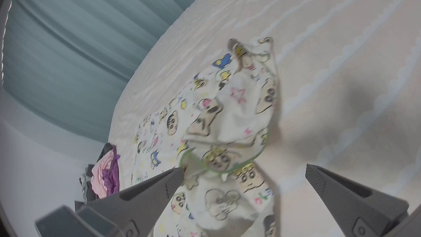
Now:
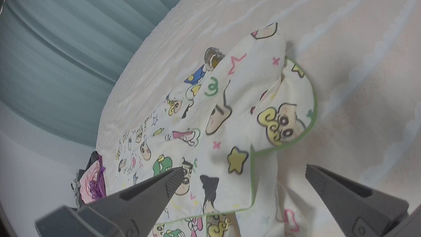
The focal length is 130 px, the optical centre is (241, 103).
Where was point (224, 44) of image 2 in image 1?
[244, 36]
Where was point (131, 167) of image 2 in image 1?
[151, 146]
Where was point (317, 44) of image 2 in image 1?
[319, 32]
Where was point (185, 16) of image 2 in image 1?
[203, 14]
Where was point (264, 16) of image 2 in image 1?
[277, 12]
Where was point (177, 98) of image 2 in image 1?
[205, 78]
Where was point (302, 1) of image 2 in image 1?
[308, 0]
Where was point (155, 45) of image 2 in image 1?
[173, 40]
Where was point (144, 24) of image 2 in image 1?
[159, 23]
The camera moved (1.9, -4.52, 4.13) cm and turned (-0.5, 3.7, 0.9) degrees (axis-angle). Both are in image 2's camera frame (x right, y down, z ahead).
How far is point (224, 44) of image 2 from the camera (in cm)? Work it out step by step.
Same point in image 1: (244, 36)
Lens distortion: too large to triangulate
Estimated depth ≈ 22.1 cm
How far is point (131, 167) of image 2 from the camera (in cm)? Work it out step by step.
Same point in image 1: (151, 146)
Lens distortion: too large to triangulate
Estimated depth ≈ 24.0 cm
